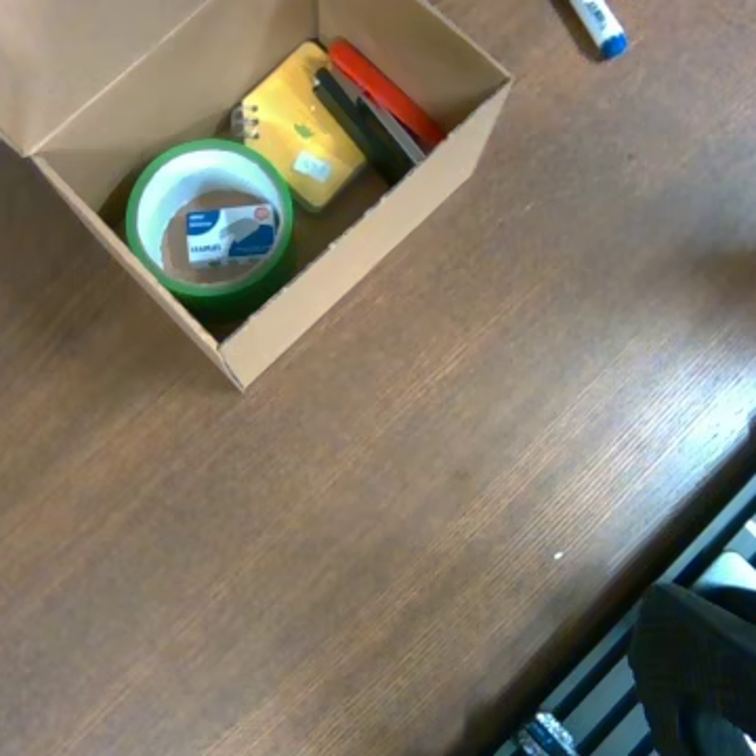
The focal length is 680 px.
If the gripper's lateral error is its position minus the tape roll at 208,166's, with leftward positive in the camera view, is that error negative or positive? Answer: negative
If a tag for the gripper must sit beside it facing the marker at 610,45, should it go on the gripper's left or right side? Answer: right
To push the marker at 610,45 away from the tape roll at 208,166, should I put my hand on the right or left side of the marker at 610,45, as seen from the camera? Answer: left
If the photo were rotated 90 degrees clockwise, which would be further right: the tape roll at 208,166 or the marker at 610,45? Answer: the marker
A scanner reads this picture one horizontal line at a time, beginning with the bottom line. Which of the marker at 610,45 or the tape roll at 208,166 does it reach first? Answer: the tape roll
